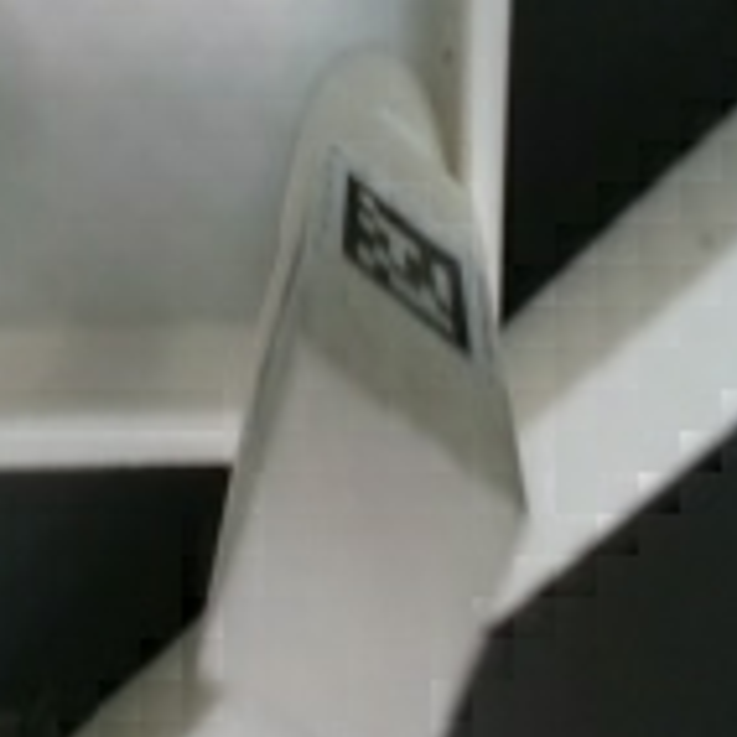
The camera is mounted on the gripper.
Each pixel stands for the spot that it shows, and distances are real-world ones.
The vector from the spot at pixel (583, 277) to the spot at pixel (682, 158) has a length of 1.2 inches.
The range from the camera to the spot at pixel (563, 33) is 6.8 inches.
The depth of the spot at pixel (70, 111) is 7.0 inches.
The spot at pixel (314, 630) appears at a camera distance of 4.0 inches.
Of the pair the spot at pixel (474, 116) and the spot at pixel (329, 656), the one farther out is the spot at pixel (474, 116).
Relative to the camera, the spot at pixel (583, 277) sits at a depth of 6.6 inches.
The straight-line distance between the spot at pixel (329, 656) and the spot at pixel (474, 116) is 3.5 inches.
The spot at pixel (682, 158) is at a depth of 7.1 inches.
